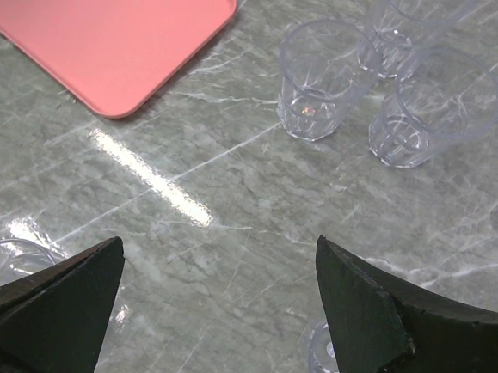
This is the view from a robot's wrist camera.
### Robot, how far are your fingertips from the pink tray at pixel [113, 51]? Use m.
0.343 m

